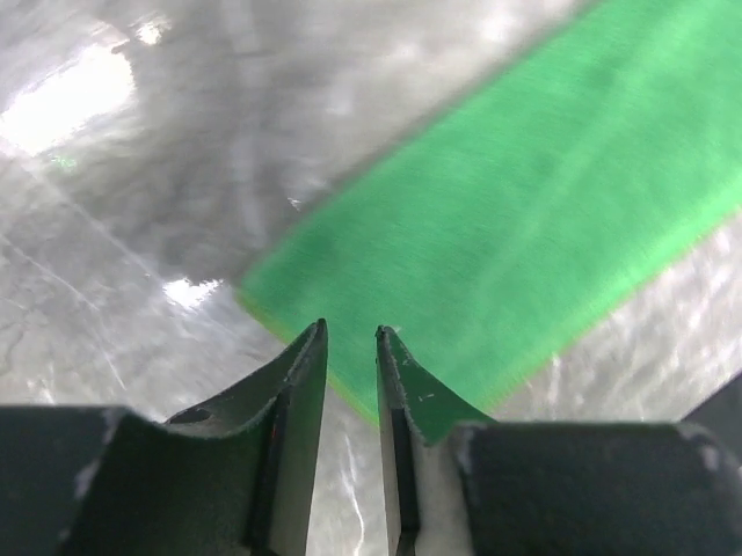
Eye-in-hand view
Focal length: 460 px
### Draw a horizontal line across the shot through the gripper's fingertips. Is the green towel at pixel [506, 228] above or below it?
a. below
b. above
b. above

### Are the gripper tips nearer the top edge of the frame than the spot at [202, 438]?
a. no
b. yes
b. yes

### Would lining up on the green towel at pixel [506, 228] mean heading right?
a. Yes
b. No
a. Yes

